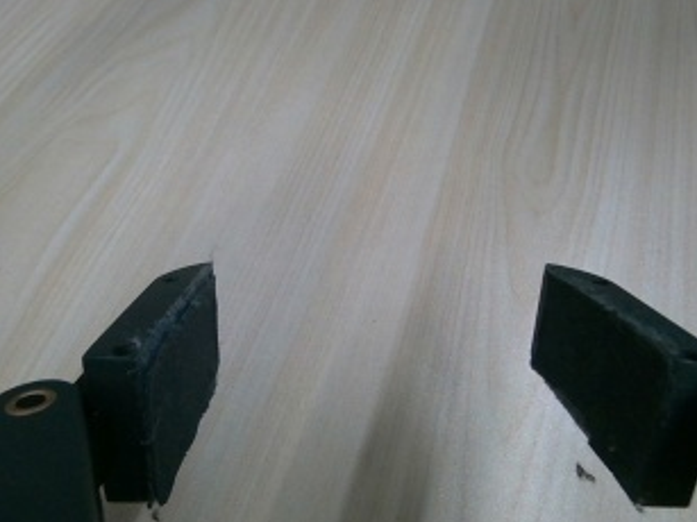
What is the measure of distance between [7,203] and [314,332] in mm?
125

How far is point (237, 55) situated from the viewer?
219mm

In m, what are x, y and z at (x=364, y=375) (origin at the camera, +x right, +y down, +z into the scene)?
(0.005, 0.035, 0.151)

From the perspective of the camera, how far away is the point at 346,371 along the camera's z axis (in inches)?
5.98

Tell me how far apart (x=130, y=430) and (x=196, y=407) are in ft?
0.062

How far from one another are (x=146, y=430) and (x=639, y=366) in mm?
72

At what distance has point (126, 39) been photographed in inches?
8.76

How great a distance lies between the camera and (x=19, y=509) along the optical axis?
47 millimetres

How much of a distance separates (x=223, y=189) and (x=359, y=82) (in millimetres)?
78

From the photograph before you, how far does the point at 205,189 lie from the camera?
0.602 ft

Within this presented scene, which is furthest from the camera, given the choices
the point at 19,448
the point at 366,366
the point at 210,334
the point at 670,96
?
the point at 670,96

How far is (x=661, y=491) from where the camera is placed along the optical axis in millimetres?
74

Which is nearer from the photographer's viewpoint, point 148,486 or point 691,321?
point 148,486

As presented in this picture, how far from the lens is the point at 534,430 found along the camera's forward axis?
0.477 ft

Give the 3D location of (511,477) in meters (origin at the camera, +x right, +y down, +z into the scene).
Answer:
(0.046, 0.061, 0.139)

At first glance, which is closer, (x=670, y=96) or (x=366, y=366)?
(x=366, y=366)

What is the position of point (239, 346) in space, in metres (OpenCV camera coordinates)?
(-0.035, 0.027, 0.155)

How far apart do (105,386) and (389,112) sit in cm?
16.8

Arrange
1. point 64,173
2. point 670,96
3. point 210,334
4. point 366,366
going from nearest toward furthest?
point 210,334 < point 366,366 < point 64,173 < point 670,96

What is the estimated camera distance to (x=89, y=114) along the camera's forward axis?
200mm

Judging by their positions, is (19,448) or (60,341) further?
(60,341)

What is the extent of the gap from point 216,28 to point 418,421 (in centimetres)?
19.5

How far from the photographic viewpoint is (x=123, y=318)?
0.248ft
